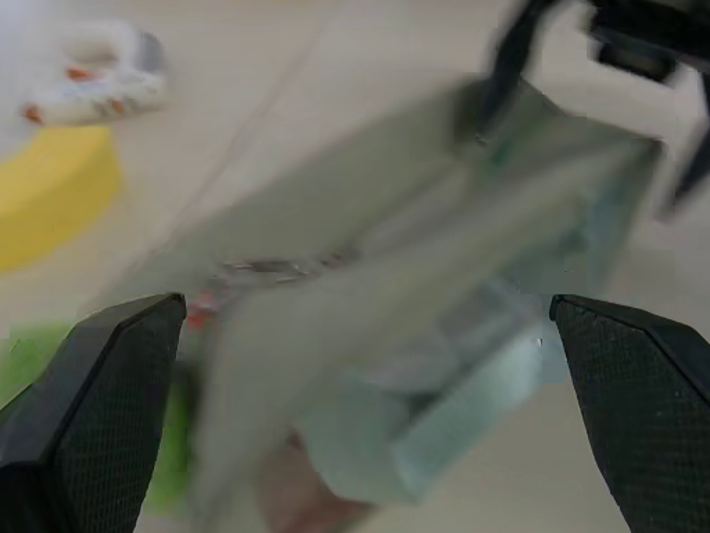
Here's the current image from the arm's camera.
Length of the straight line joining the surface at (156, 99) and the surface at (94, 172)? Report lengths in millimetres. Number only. 118
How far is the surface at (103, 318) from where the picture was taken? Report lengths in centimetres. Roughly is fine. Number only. 8
